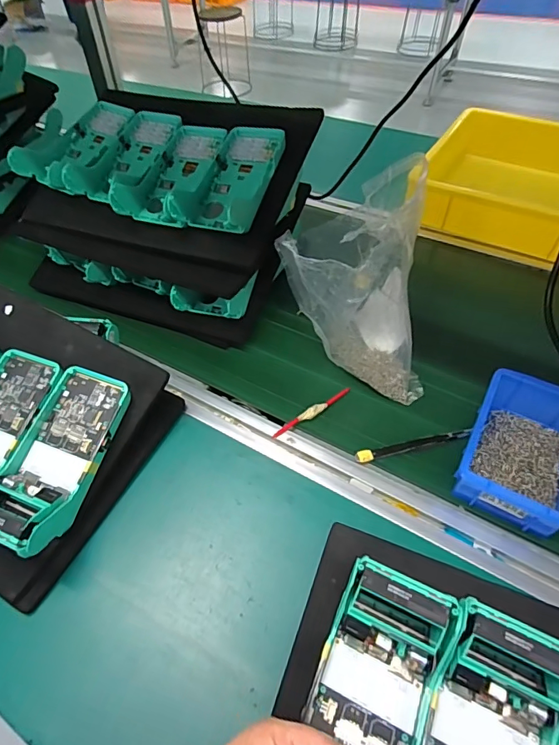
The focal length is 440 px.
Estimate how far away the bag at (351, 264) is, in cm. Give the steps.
Opposite edges: (412, 154), (406, 405)
Actual span ≈ 27.1 cm
Apparent span = √((412 − 406)² + (405 − 154)²) = 251 px
Distance = focal length × actual span / apparent span = 440 × 27.1 / 251 = 47.5 cm
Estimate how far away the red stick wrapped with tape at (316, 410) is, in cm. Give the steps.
Opposite edges: (272, 436), (350, 390)
Actual span ≈ 10.2 cm
Apparent span = √((350 − 272)² + (436 − 390)²) = 91 px
Distance = focal length × actual span / apparent span = 440 × 10.2 / 91 = 49.3 cm
